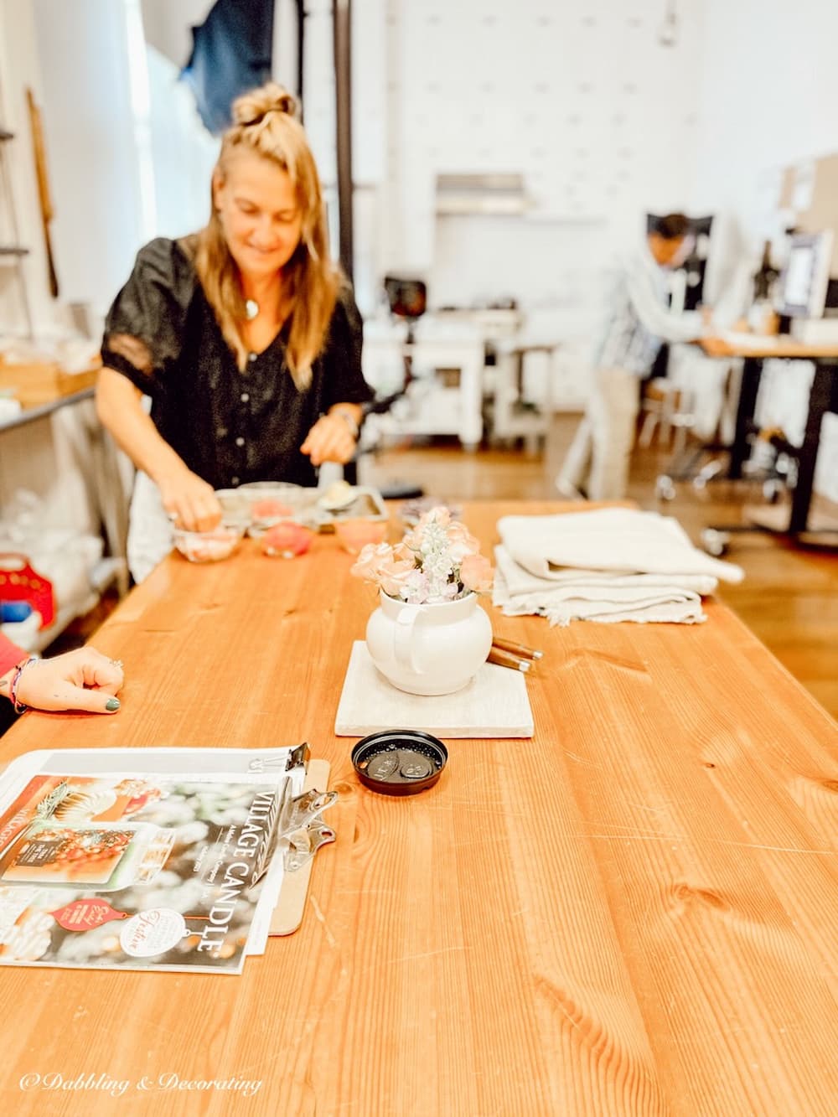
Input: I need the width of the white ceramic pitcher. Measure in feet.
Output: 0.4
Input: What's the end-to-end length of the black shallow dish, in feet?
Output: 0.3
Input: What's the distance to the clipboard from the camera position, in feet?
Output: 3.3
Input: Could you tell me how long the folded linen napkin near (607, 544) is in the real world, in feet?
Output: 1.1
